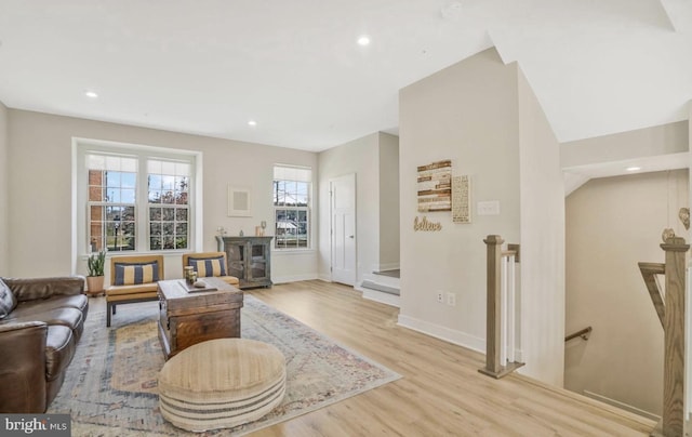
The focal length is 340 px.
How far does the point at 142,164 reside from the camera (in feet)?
19.4

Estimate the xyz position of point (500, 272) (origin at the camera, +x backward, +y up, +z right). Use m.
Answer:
(-2.72, -0.43, 1.25)

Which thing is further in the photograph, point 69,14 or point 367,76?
point 367,76

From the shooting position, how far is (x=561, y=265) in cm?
364

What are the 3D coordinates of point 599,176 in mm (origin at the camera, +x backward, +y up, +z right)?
(-4148, 514, 3133)

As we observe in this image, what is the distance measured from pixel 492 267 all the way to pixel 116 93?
15.4ft

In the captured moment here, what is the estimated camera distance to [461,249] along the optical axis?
3336 millimetres

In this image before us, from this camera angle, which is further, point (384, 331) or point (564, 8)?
point (384, 331)

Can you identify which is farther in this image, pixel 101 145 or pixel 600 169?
pixel 101 145

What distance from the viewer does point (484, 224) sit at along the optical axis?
3160 millimetres

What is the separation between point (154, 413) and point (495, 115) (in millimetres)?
3476

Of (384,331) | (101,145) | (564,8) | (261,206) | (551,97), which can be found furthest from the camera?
(261,206)

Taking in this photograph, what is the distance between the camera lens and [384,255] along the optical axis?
5844 mm

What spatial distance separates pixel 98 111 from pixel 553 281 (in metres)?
6.25

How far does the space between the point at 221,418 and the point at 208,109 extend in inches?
163

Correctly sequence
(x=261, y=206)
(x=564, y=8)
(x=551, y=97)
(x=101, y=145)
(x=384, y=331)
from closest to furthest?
(x=564, y=8)
(x=551, y=97)
(x=384, y=331)
(x=101, y=145)
(x=261, y=206)

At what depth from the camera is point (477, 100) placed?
10.6ft

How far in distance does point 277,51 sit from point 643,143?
3456 mm

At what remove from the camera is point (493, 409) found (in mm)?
2139

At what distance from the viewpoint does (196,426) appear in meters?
1.85

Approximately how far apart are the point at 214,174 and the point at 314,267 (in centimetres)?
279

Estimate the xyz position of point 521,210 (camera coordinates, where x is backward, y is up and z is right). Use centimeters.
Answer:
(-291, 7, 152)

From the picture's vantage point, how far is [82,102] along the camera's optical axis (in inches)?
176
